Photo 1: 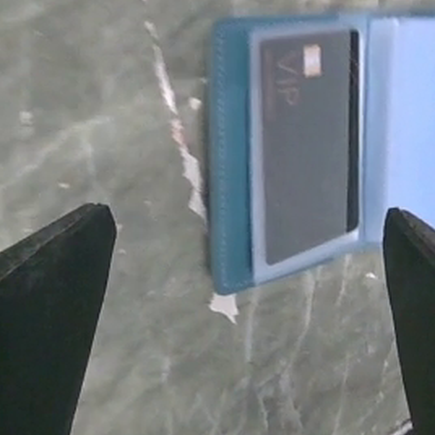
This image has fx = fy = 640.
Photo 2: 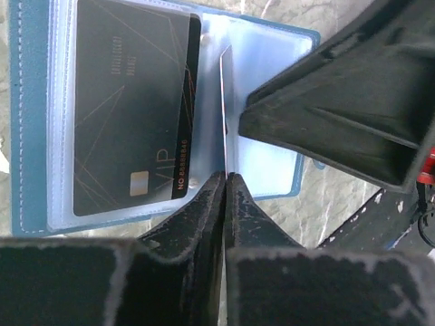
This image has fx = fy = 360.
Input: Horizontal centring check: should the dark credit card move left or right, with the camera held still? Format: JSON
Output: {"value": "right"}
